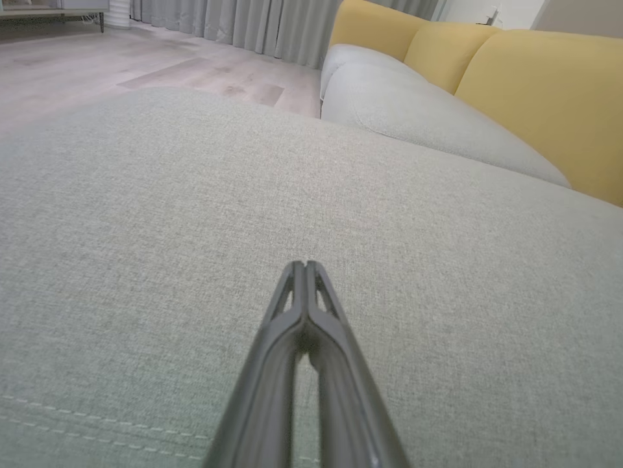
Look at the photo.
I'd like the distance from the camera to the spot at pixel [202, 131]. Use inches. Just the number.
12.5
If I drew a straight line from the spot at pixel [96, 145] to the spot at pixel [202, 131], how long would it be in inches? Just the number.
3.8
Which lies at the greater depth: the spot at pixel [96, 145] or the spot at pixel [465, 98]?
spot at pixel [465, 98]
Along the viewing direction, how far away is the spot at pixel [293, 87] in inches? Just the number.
95.4
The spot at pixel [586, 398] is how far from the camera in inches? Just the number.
7.0
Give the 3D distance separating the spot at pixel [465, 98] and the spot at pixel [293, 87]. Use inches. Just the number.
53.7
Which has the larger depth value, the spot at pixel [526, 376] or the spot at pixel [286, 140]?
spot at pixel [286, 140]
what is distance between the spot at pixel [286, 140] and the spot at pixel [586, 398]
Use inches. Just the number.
12.6
